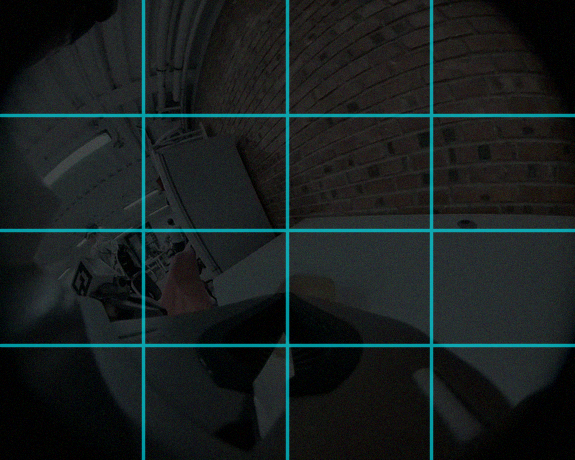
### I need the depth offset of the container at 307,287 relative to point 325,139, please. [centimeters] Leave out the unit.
-21.5

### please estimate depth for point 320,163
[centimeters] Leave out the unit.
56.9

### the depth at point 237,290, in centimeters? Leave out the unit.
42.0

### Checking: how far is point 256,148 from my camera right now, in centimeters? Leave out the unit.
83.5

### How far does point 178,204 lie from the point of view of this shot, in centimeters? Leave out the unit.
66.9

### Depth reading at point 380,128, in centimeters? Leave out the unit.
32.7

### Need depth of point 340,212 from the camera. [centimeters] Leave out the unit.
62.0

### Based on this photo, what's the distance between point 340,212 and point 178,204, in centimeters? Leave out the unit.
89.7

